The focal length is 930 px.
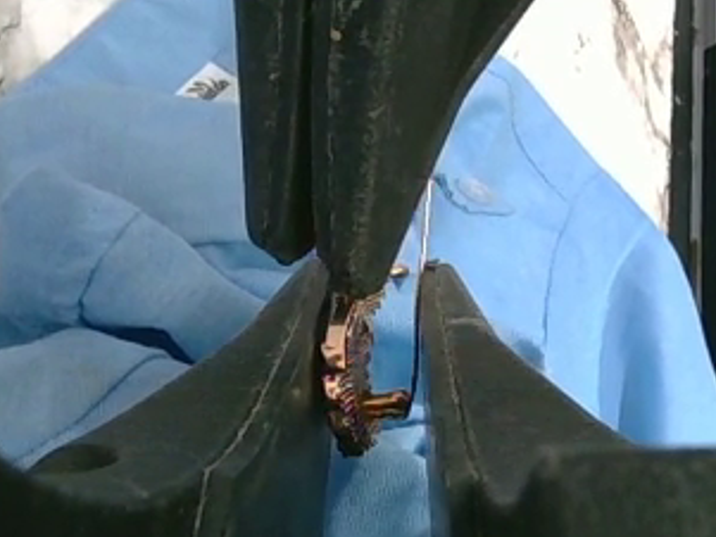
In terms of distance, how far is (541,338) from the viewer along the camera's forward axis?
33.3 centimetres

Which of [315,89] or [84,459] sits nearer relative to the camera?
[84,459]

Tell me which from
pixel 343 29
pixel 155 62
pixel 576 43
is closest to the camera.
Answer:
pixel 343 29

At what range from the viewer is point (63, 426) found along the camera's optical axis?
0.14 meters

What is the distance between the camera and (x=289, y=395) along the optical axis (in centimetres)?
9.5

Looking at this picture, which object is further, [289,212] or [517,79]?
[517,79]

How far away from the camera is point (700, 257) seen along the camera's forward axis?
418 millimetres

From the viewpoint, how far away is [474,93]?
0.32m

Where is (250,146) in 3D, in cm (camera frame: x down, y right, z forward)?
(-1.4, -1.2, 10.5)

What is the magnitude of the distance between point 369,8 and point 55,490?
0.06m

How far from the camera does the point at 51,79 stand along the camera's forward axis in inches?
10.19

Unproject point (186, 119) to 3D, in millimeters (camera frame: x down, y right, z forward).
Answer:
(-33, -38, 206)

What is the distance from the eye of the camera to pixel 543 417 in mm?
86

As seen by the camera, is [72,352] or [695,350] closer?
[72,352]

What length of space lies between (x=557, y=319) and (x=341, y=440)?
0.713ft

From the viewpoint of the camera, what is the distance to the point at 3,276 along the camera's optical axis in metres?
0.18

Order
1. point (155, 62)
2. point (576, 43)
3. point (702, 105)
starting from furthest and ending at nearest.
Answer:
point (702, 105) → point (576, 43) → point (155, 62)

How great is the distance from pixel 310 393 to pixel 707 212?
0.36m

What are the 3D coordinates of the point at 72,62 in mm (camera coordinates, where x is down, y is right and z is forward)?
(-58, -81, 263)

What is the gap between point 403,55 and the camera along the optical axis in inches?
3.80

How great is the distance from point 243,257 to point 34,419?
0.191 ft

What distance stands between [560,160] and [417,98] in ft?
0.87
